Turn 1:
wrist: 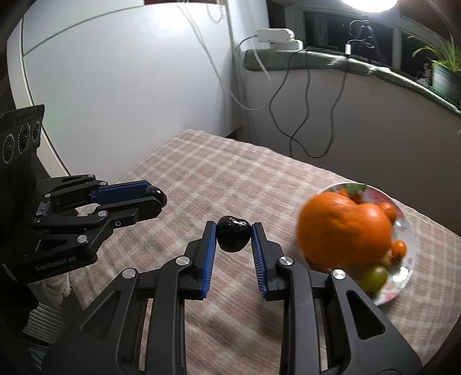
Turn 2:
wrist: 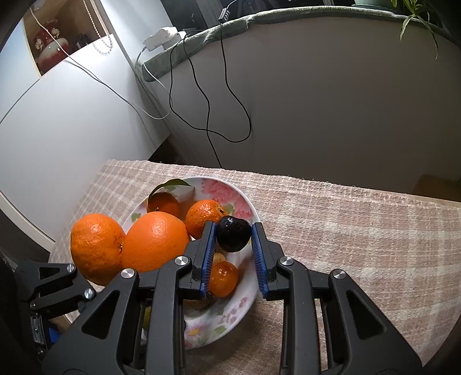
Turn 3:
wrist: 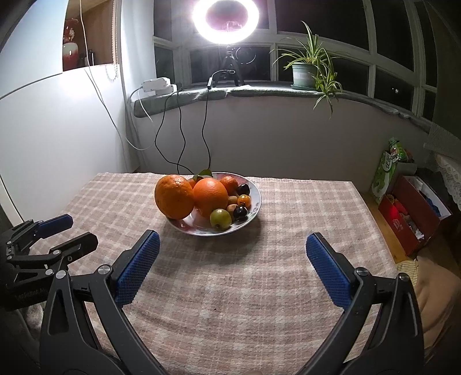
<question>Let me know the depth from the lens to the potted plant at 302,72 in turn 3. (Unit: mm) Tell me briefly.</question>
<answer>544 mm from the camera.</answer>
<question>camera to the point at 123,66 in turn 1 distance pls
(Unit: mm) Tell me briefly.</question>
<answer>Roughly 283 mm from the viewpoint.</answer>
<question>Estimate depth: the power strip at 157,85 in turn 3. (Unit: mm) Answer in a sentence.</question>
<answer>That's 606 mm.</answer>
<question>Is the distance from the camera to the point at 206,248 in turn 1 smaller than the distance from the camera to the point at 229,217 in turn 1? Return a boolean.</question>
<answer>True</answer>
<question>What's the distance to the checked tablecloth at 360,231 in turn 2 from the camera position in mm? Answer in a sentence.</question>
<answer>It's roughly 125 mm from the lens.</answer>
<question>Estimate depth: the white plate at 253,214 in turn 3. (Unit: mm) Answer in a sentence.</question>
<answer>The white plate at 253,214 in turn 3 sits about 283 mm away.</answer>
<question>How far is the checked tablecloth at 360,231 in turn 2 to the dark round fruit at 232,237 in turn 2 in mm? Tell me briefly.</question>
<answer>Approximately 117 mm.</answer>
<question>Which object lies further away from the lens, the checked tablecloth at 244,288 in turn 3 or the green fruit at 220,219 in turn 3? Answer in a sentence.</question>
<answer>The farther one is the green fruit.</answer>
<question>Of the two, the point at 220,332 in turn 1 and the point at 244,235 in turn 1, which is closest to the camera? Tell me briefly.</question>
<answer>The point at 244,235 in turn 1.</answer>
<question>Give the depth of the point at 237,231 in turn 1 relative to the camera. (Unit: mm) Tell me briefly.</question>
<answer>Somewhere near 112 mm.</answer>
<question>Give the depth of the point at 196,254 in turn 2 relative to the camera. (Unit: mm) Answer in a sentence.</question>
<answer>It's 85 mm away.</answer>
